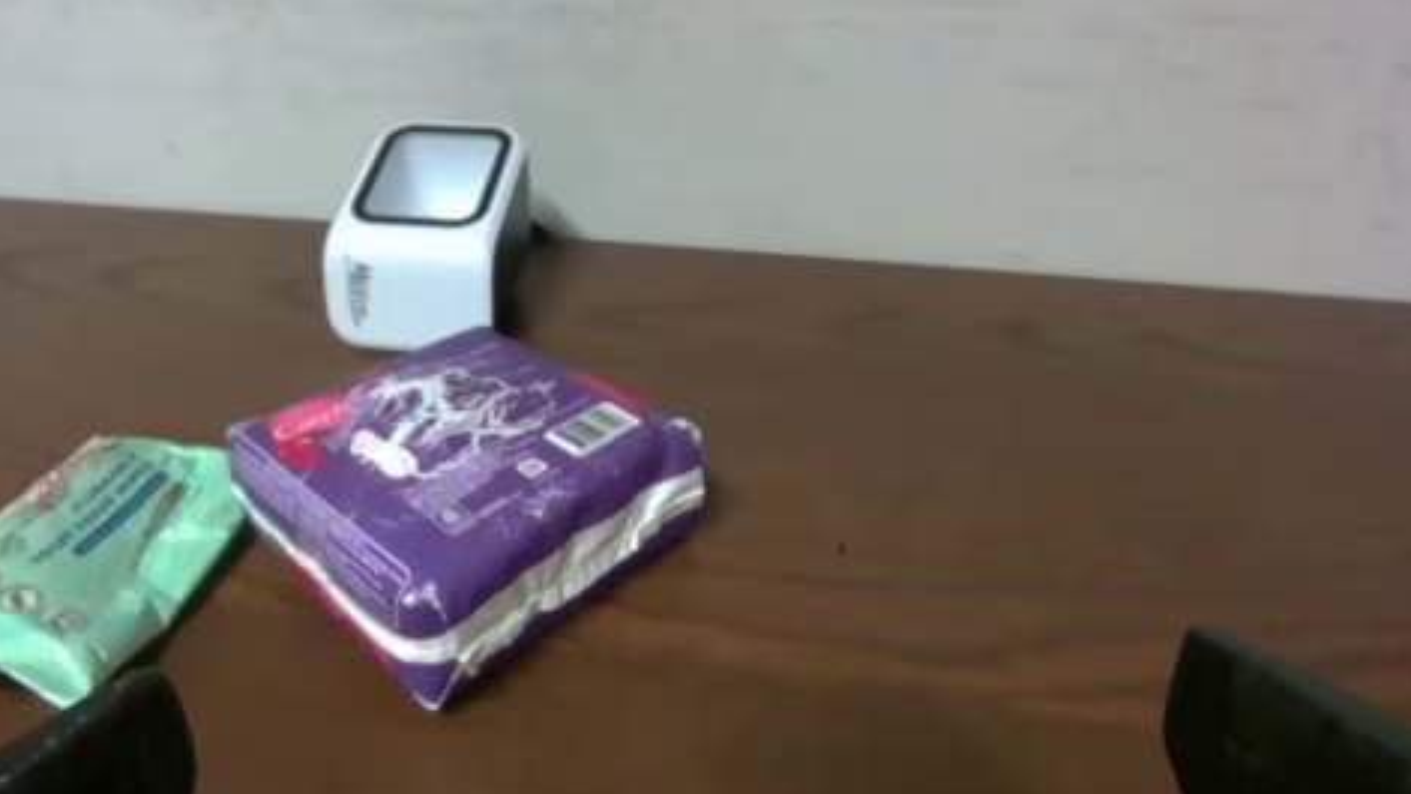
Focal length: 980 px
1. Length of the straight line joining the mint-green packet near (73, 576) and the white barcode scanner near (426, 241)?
roughly 219 millimeters
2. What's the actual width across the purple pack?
roughly 118 millimeters
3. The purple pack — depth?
roughly 309 millimeters
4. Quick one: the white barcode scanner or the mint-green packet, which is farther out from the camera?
the white barcode scanner
